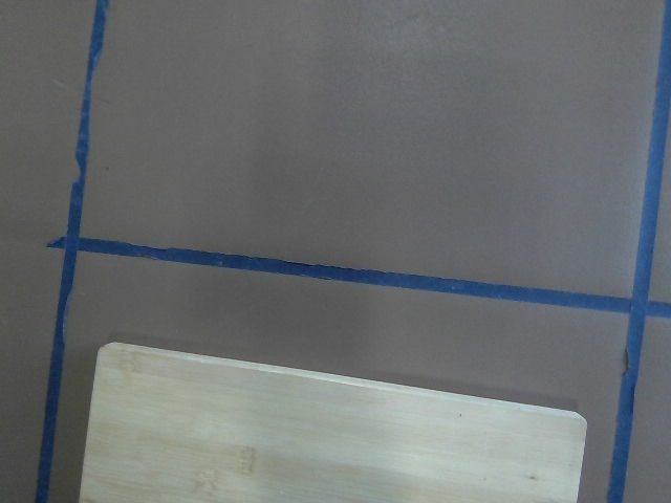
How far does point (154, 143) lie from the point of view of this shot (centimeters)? Roughly 35.8 cm from the viewpoint.
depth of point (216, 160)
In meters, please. 0.354 m, roughly.
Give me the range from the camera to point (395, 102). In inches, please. About 13.6 in.
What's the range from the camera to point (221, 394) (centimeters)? 33.6 cm.
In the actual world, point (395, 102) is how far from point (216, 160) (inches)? Estimated: 5.4 in.
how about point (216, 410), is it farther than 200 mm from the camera yes
